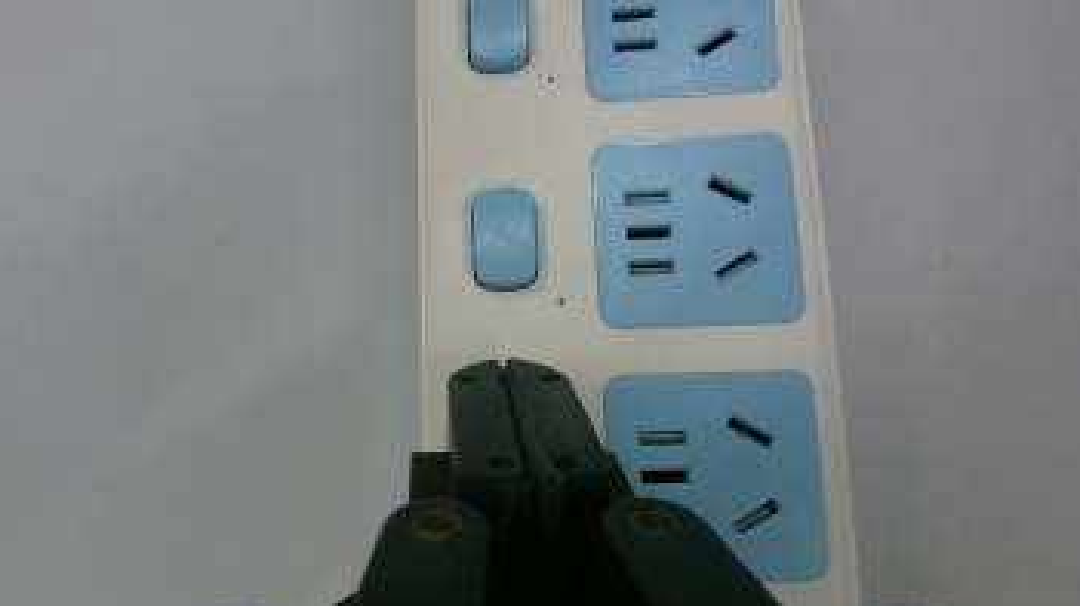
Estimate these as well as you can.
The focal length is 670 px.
Q: The blue switch at column 506, row 235 — how wide is it in reality?
A: 1.2 cm
Q: From the image, estimate how long the blue switch at column 506, row 235 really is.
A: 1.9 cm
Q: camera to the strip at column 696, row 232 distance pls
A: 11.8 cm
